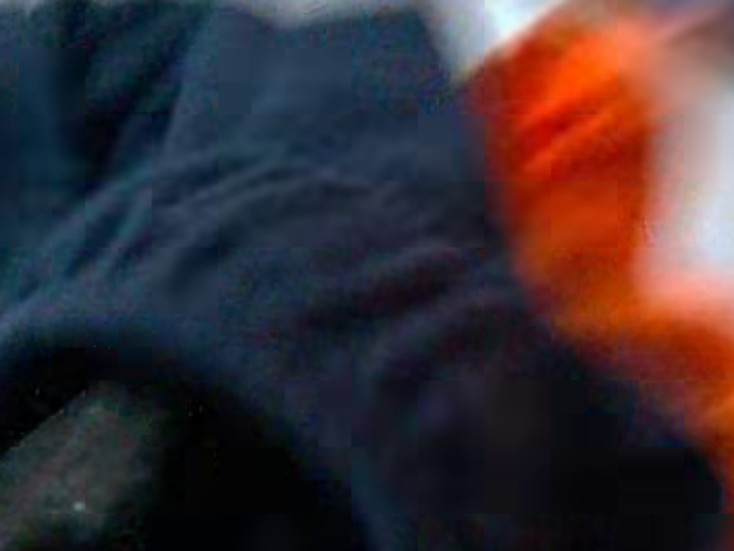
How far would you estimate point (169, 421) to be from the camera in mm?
74

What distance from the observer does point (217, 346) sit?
0.08 meters

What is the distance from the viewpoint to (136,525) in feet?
0.22

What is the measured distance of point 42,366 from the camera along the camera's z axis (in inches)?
3.31

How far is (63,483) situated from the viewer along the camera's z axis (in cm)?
6.8

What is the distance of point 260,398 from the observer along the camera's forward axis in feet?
0.24

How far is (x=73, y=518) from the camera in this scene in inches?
2.57

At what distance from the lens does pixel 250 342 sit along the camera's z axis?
0.248 feet
